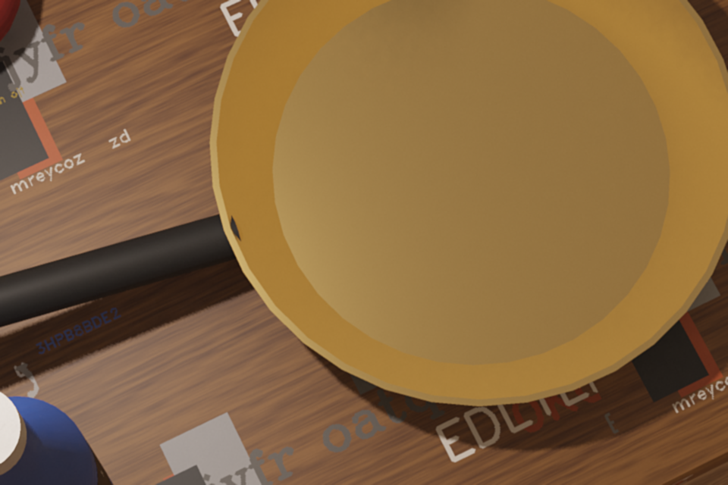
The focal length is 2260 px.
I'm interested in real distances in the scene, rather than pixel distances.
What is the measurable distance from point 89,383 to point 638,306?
0.829ft

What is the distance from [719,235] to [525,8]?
0.152 m

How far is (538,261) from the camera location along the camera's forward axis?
104.4cm

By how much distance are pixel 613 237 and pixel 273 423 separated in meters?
0.179

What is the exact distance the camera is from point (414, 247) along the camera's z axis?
3.428ft

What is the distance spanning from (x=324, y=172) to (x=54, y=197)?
0.127m

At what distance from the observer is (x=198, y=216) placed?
3.451 ft

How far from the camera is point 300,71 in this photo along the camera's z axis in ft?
3.496

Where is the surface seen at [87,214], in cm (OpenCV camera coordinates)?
(-12.9, -1.3, 105.2)

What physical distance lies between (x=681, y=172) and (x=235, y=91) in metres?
0.210

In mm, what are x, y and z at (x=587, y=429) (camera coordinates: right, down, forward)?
(102, 85, 1027)

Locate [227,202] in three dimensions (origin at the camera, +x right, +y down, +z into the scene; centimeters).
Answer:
(-6.1, -1.8, 100.9)

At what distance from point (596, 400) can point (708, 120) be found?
0.454 feet

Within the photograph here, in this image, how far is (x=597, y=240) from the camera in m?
1.047

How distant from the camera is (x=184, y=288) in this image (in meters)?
1.043

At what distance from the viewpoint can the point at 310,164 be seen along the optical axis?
1.055 meters

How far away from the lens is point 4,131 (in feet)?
3.483

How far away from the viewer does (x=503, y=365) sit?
3.370 ft
